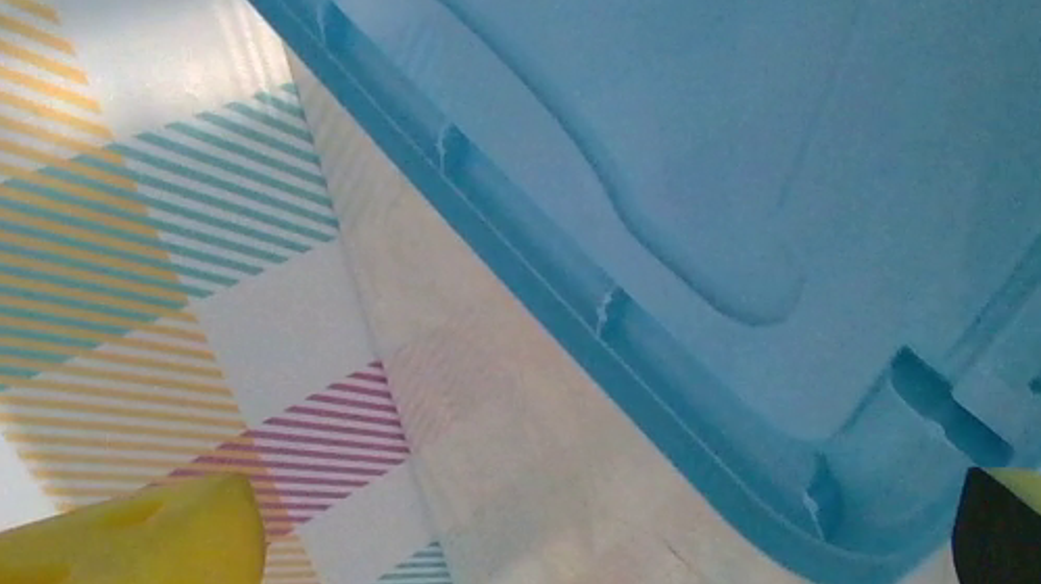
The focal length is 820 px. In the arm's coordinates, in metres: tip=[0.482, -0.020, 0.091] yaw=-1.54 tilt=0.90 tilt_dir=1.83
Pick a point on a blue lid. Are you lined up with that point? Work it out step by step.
Blue lid: pixel (870, 209)
Where the gripper would land, going straight down: (954, 251)
Gap right in the picture ≈ -0.016 m
Gap up in the picture ≈ -0.001 m
Picture right, in the arm's axes = (cos(yaw), sin(yaw)) = (cos(-1.54), sin(-1.54)) = (0.031, -1.000)
Picture up, in the arm's axes = (-sin(yaw), cos(yaw)) = (1.000, 0.031)
Move = gap right * picture right + gap up * picture up = -0.016 * (0.031, -1.000) + (-0.001) * (1.000, 0.031) = (-0.001, 0.016) m
Goal = tip + move = (0.482, -0.020) + (-0.001, 0.016) = (0.481, -0.004) m
Length of the move = sqrt((-0.001)^2 + 0.016^2) = 0.016 m
Lined up (within 0.02 m)? 0.016 < 0.02, so yes
